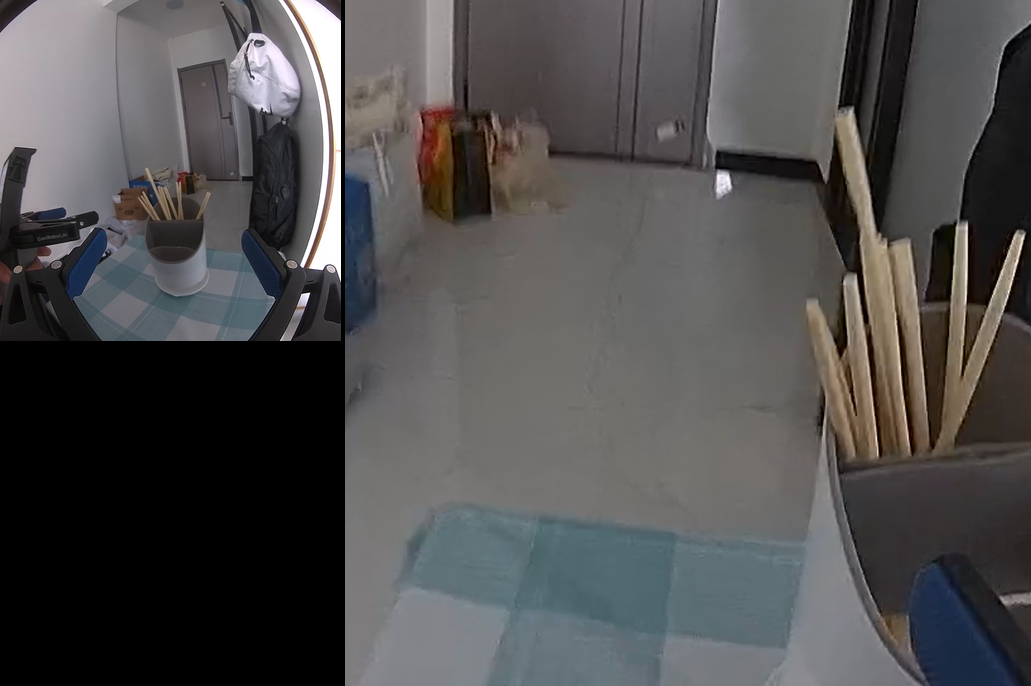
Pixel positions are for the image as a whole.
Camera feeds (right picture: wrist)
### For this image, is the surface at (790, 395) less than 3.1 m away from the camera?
yes

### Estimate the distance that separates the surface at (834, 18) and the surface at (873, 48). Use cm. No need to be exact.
37

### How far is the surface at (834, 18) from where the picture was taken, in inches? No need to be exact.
90

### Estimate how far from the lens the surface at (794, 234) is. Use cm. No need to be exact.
208

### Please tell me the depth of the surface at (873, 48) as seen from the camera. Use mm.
1996

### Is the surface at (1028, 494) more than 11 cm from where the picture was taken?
yes

